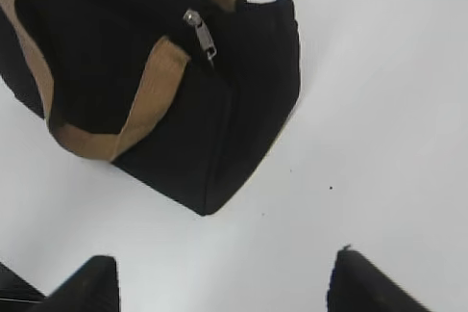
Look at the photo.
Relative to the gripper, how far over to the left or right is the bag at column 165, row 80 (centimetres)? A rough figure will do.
4 centimetres to the left.
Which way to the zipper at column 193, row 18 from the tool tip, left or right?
Left.
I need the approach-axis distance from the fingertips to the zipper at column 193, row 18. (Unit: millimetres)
Roughly 215 millimetres.
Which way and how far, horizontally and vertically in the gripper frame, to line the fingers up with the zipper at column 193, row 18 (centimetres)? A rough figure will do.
2 centimetres to the left; 5 centimetres up.
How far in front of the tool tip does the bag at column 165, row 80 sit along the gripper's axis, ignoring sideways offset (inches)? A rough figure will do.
Roughly 8 inches.
